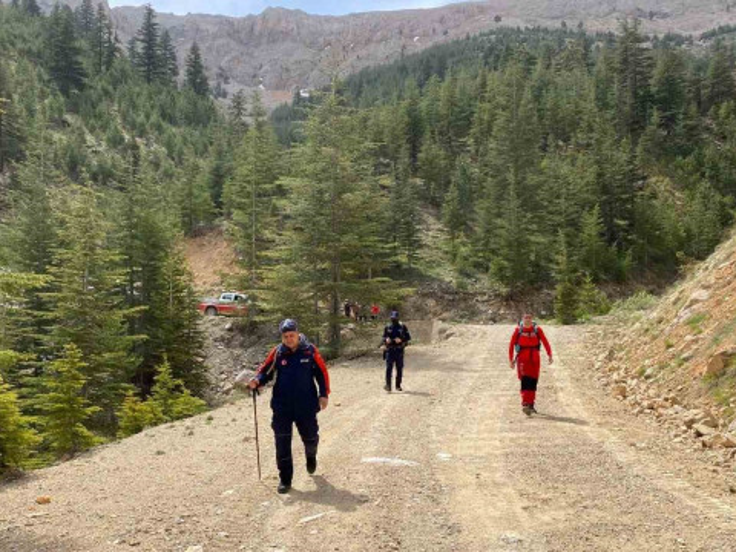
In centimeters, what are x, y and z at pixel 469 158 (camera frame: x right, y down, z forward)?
(1260, -1461, 7488)

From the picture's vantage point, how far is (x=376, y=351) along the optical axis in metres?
25.0

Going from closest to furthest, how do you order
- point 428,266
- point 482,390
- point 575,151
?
point 482,390 < point 428,266 < point 575,151

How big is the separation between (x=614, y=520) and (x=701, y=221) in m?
52.6

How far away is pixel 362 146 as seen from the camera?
26348 millimetres

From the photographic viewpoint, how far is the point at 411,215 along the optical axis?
1823 inches

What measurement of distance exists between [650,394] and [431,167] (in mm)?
56754

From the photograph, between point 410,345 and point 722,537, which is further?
point 410,345

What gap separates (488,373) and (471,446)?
8.60 meters

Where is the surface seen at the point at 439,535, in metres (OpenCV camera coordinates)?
(0.68, 2.49, 5.73)

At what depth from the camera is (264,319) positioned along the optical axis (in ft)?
82.0

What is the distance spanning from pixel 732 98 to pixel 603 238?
47054 millimetres

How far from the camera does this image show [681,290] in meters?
16.4

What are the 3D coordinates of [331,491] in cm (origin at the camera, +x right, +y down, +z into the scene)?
(-44, 257, 708)

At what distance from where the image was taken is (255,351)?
36104 mm

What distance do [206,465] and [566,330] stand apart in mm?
20197

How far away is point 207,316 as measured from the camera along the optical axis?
40998mm

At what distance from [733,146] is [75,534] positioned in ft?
259

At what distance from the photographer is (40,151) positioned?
40926 mm

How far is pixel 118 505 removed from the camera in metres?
7.72

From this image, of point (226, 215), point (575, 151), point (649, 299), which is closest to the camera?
point (649, 299)

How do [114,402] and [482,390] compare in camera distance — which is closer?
[482,390]
